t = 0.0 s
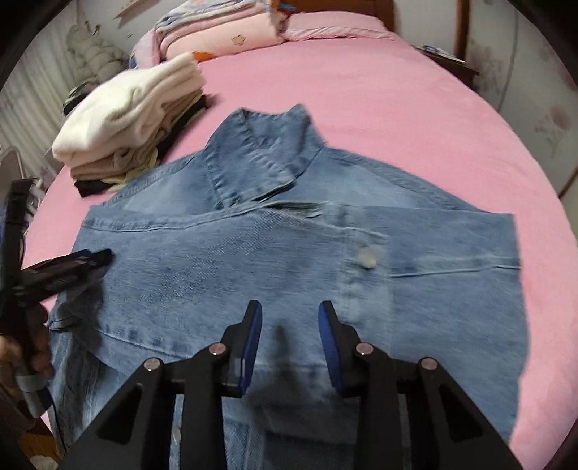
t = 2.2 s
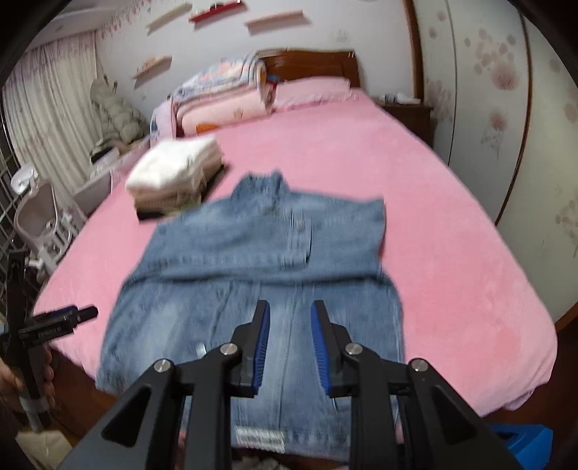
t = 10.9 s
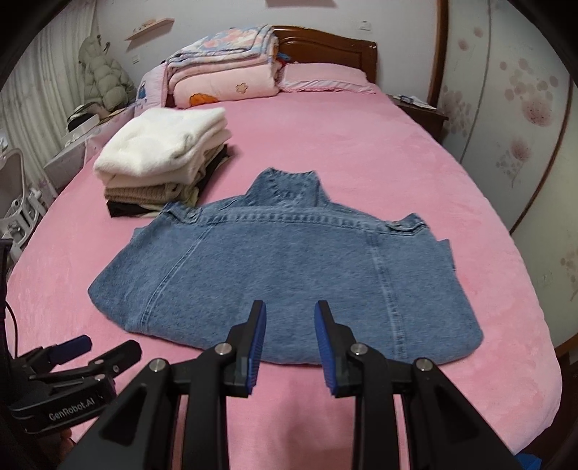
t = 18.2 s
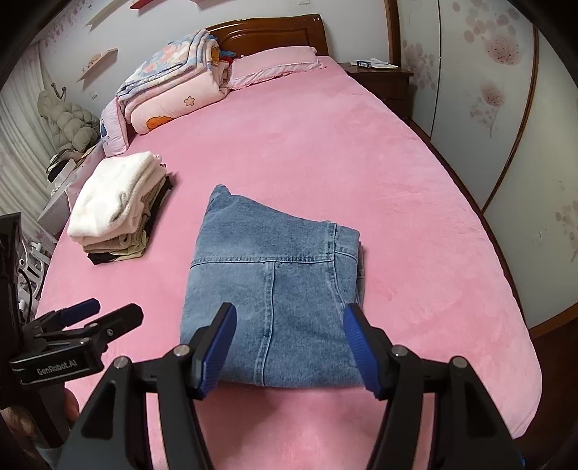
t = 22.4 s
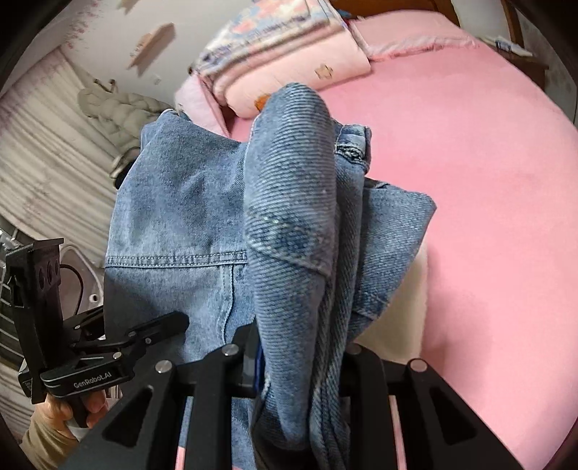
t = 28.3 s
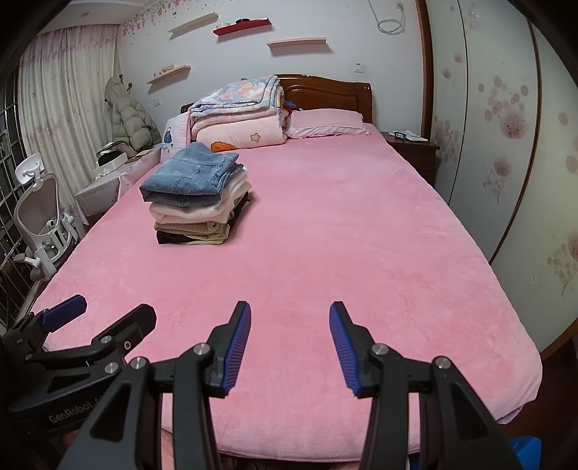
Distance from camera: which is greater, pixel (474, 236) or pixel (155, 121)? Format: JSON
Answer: {"value": "pixel (155, 121)"}
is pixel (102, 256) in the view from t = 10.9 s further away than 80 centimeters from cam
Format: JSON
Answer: {"value": false}
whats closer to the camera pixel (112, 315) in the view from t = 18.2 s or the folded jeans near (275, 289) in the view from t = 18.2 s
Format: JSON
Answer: {"value": "pixel (112, 315) in the view from t = 18.2 s"}
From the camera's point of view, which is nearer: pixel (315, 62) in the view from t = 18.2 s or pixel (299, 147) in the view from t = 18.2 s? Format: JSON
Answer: {"value": "pixel (299, 147) in the view from t = 18.2 s"}
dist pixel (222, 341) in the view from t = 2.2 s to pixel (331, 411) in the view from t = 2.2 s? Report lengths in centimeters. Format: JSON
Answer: {"value_cm": 17.8}
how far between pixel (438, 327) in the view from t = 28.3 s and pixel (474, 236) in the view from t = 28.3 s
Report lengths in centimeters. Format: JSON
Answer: {"value_cm": 131.6}
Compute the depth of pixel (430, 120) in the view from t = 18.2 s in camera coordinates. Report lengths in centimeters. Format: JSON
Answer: {"value_cm": 114.2}
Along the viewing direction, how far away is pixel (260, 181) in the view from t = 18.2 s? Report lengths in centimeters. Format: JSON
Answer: {"value_cm": 51.2}
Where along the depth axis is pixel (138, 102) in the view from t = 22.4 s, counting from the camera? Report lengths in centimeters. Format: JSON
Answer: {"value_cm": 103.6}
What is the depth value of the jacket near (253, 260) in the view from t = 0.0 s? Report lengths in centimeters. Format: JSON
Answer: {"value_cm": 16.4}
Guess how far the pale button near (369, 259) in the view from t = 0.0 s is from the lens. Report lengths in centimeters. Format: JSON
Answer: {"value_cm": 16.9}
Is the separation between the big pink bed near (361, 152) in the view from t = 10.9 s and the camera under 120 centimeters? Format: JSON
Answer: {"value": true}
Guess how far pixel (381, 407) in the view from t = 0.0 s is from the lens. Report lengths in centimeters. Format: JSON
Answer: {"value_cm": 4.5}
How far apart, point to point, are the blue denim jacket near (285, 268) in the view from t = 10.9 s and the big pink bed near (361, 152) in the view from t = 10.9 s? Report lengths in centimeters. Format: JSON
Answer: {"value_cm": 45.3}
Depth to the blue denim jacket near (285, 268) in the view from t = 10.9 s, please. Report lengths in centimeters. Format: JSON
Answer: {"value_cm": 29.5}
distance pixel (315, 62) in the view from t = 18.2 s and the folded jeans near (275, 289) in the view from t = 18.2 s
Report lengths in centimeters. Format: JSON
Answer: {"value_cm": 141.3}
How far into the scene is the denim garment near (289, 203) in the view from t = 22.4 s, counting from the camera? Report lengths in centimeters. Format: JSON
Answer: {"value_cm": 6.0}
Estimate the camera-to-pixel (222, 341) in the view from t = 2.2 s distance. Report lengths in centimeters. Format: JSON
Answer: {"value_cm": 28.9}
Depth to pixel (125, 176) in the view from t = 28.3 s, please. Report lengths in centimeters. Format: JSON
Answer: {"value_cm": 113.9}
